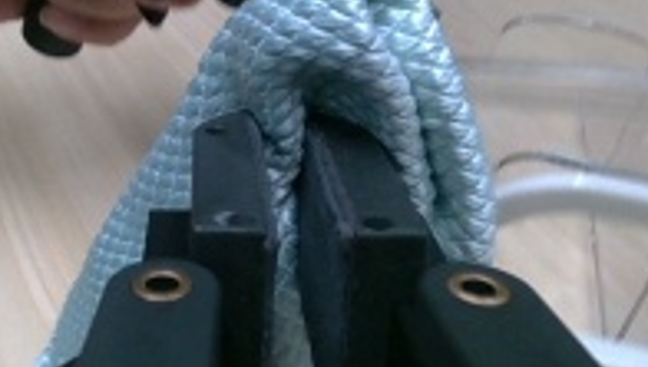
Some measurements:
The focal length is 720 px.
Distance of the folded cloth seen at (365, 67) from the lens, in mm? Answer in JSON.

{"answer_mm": 92}

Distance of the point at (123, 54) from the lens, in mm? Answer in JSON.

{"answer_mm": 356}

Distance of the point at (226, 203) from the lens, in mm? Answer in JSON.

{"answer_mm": 79}

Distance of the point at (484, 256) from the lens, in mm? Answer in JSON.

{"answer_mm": 106}

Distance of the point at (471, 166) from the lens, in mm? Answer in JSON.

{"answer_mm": 101}

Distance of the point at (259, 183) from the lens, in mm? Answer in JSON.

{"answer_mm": 82}

